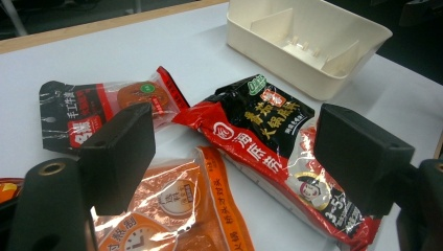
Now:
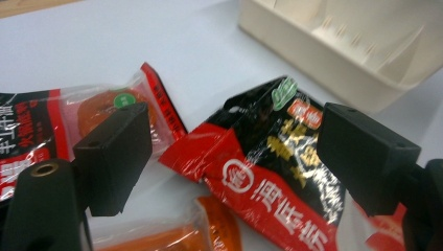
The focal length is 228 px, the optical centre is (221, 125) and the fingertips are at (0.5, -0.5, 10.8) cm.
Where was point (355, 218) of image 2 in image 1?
[300, 155]
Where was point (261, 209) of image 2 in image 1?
[238, 146]
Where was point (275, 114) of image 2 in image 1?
[251, 97]
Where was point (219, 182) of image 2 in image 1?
[211, 132]
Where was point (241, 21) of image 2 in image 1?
[228, 40]
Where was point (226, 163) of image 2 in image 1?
[216, 123]
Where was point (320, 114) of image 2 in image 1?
[282, 98]
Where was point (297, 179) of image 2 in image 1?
[264, 135]
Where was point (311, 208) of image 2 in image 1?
[272, 150]
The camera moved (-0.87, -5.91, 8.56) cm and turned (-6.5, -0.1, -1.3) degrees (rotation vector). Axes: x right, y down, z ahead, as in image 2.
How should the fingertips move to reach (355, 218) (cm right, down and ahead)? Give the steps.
Same point in image 1: (300, 155)
Lens distortion: small
Without the rotation = (300, 155) rotated by (6.5, 0.1, 1.3) degrees = (299, 131)
Shift in y = 131 − 218 = -87 px
Pixels from centre = 131 − 125 = 6 px
Depth = (focal length × move down − pixels from centre × move ahead) ÷ shift = (228 × (-5.91) − 6 × 8.56) ÷ (-87) = (-1347.48 − 51.36) ÷ (-87) = -1398.84 ÷ (-87) = 16.1 cm
Right of the camera = (x − centre x) × depth ÷ focal length = (355 − 221) × 16.1 ÷ 228 = 9.5 cm
Down from the camera = (y − centre y) × depth ÷ focal length = (218 − 125) × 16.1 ÷ 228 = 6.6 cm
Offset = (right, down, depth) − fingertips = (9.5, 6.6, 16.1) − (0.5, -0.5, 10.8) = (9.0, 7.1, 5.3) cm
Between the fingers? no
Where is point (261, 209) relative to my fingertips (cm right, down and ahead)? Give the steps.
Same point in image 1: (238, 146)
Lens distortion: small
Without the rotation = (238, 146) rotated by (6.5, 0.1, 1.3) degrees = (238, 120)
Shift in y = 120 − 209 = -89 px
Pixels from centre = 120 − 125 = -5 px
Depth = (focal length × move down − pixels from centre × move ahead) ÷ shift = (228 × (-5.91) − (-5) × 8.56) ÷ (-89) = (-1347.48 − (-42.8)) ÷ (-89) = -1304.68 ÷ (-89) = 14.7 cm
Right of the camera = (x − centre x) × depth ÷ focal length = (261 − 221) × 14.7 ÷ 228 = 2.6 cm
Down from the camera = (y − centre y) × depth ÷ focal length = (209 − 125) × 14.7 ÷ 228 = 5.4 cm
Offset = (right, down, depth) − fingertips = (2.6, 5.4, 14.7) − (0.5, -0.5, 10.8) = (2.1, 5.9, 3.9) cm
Between the fingers? no
